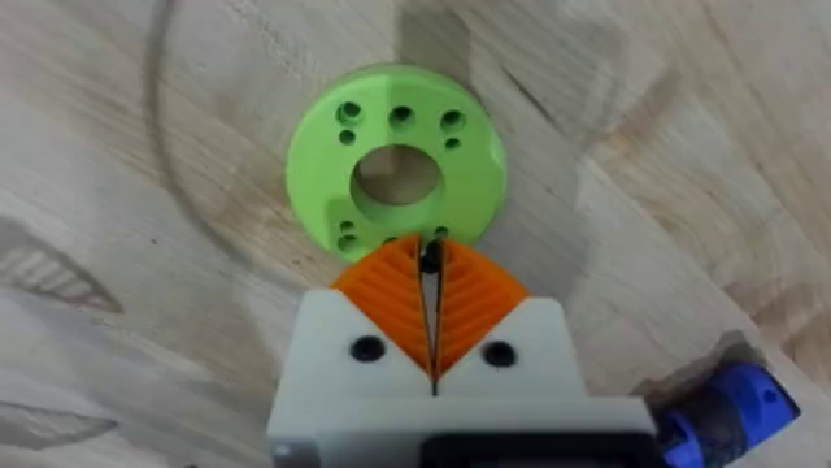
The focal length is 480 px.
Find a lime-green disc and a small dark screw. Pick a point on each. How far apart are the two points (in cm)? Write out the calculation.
Lime-green disc: pixel (394, 104), depth ≈ 17.2 cm
Small dark screw: pixel (368, 350), depth ≈ 14.4 cm
Gap in the image plane ≈ 8.2 cm
Depth gap = 17.2 - 14.4 = 2.8 cm
Straight-line distance = √(gap in the image plane² + depth gap²) = √(8.2² + 2.8²) = 8.7 cm
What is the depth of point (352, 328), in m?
0.151
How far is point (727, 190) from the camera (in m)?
0.220
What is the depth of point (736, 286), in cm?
25.1
